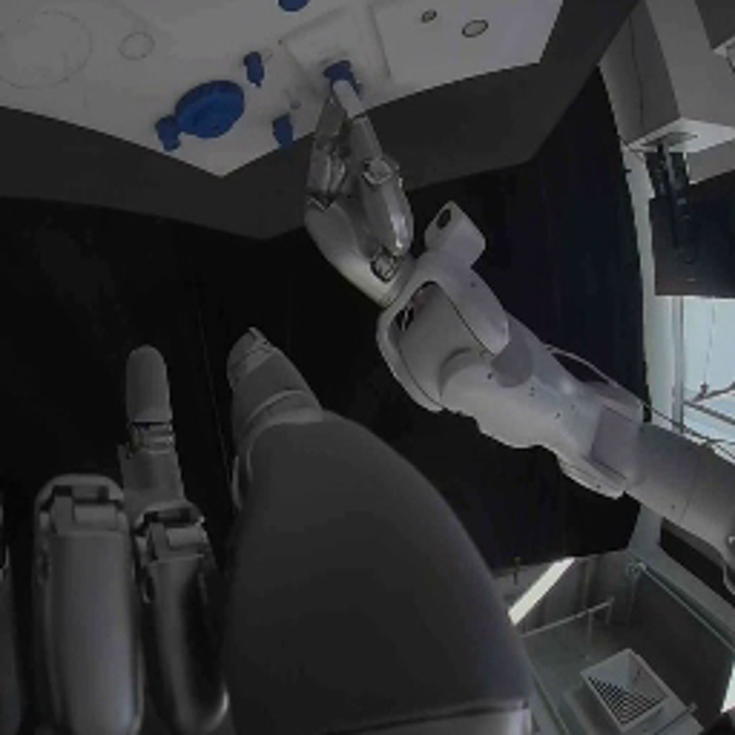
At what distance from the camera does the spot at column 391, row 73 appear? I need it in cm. It's about 34.5 cm away.
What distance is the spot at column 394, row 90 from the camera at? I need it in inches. Depth: 15.1 in.
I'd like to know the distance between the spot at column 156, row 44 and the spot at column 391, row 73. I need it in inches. ~8.5 in
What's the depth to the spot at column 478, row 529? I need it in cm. Approximately 136.2 cm.
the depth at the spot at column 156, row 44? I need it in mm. I'd estimate 203 mm.
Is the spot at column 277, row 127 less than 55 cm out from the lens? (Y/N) Y
